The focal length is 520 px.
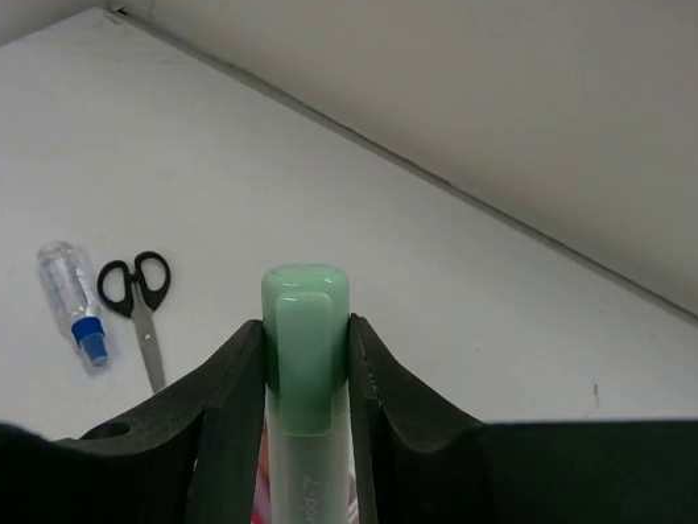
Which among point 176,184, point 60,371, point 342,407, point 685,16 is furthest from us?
point 176,184

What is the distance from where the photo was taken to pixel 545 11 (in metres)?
0.411

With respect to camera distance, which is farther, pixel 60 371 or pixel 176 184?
pixel 176 184

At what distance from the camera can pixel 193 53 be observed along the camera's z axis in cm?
71.8

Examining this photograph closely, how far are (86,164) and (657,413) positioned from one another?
1.947 feet

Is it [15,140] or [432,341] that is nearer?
[432,341]

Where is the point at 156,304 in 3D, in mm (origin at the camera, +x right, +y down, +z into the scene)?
(-167, 37, 445)

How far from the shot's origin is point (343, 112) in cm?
62.5

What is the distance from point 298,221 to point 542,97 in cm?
24.9

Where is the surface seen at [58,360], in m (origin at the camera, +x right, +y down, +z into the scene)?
(-0.236, 0.081, 0.412)

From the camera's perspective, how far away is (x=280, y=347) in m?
0.132

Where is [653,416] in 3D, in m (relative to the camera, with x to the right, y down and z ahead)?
(0.239, 0.122, 0.416)

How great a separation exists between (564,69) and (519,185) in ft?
0.417

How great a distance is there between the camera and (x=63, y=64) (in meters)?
0.673

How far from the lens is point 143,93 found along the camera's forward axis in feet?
2.102

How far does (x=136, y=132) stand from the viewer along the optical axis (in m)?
0.593

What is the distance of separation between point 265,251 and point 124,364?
161 millimetres

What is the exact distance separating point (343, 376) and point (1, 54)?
0.780m

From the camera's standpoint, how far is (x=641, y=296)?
490 millimetres

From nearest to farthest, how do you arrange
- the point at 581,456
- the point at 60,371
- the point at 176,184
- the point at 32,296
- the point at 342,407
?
1. the point at 581,456
2. the point at 342,407
3. the point at 60,371
4. the point at 32,296
5. the point at 176,184

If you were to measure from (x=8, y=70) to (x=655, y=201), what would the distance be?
29.97 inches

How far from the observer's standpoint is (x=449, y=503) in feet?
0.133

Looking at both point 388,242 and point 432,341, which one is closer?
point 432,341
